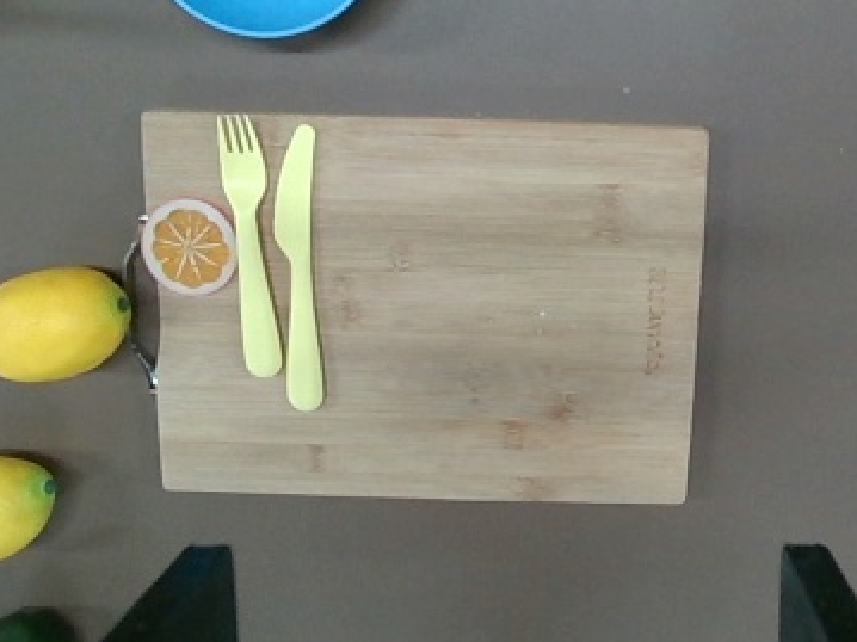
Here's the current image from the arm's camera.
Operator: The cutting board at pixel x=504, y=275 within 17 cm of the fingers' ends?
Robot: No
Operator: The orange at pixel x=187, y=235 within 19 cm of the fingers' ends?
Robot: No
